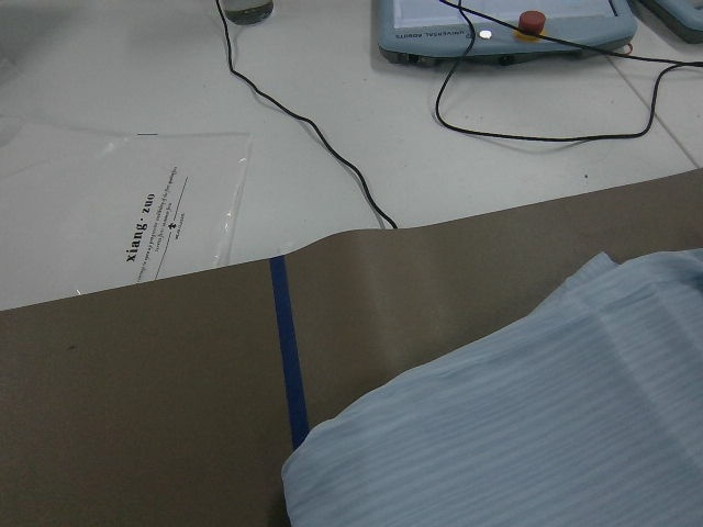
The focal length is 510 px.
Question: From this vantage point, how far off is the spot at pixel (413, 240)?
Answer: 342 mm

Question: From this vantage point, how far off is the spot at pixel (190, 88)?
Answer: 634 mm

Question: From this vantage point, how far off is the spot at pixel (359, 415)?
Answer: 254 mm

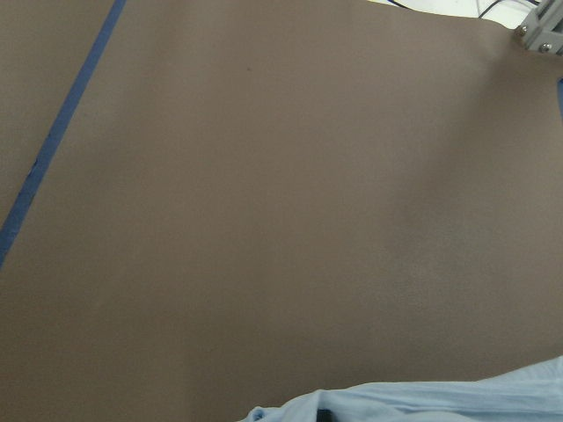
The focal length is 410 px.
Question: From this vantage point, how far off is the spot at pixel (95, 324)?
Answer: 232 mm

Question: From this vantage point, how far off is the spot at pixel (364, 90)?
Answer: 339 mm

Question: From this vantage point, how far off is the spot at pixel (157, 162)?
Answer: 284 mm

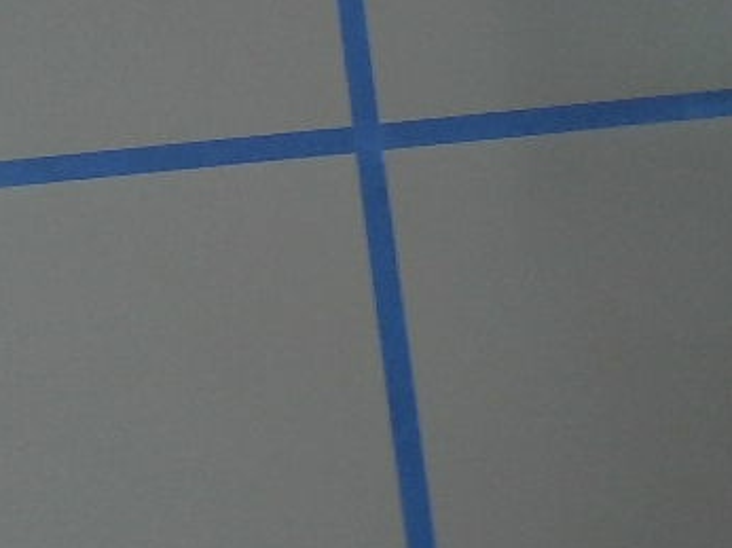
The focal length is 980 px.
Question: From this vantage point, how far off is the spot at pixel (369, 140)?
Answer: 355 mm

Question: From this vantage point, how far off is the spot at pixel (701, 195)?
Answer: 363 mm

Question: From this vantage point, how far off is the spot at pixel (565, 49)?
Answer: 364 mm

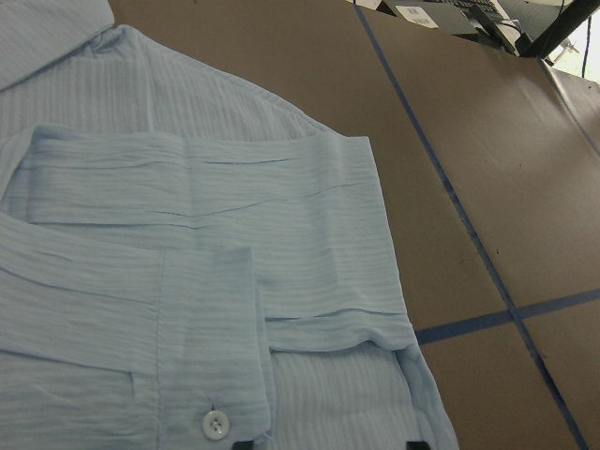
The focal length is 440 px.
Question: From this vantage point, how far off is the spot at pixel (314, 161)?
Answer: 345 mm

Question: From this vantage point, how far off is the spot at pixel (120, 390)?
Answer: 192 mm

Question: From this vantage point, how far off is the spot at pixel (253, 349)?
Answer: 233 mm

